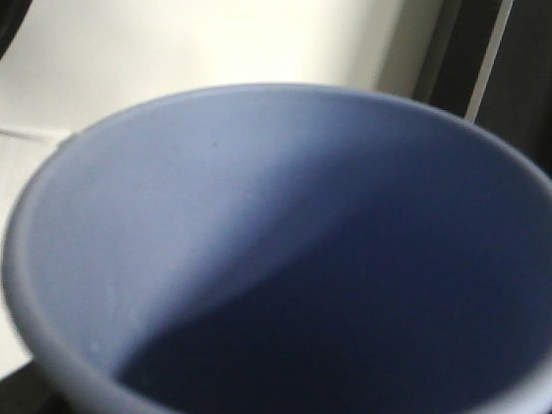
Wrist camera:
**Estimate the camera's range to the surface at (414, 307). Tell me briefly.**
From the viewpoint of this photo, the surface at (414, 307) is 10.5 cm away.

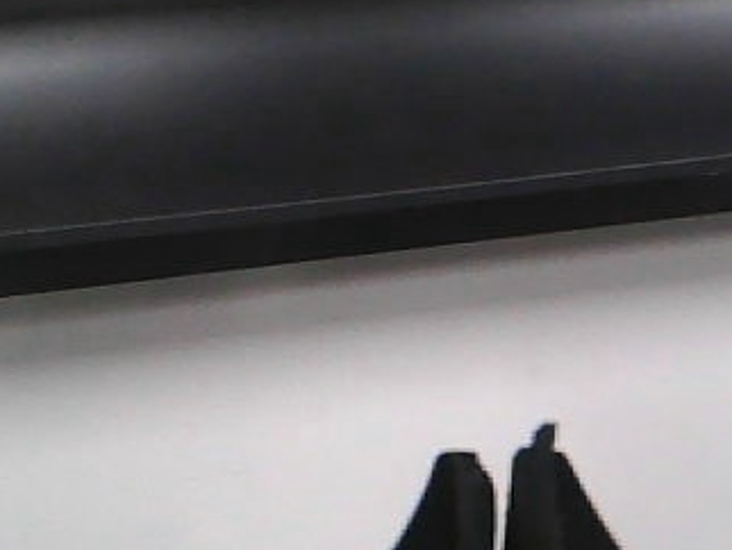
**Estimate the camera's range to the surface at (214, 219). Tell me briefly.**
From the viewpoint of this photo, the surface at (214, 219) is 37.6 cm away.

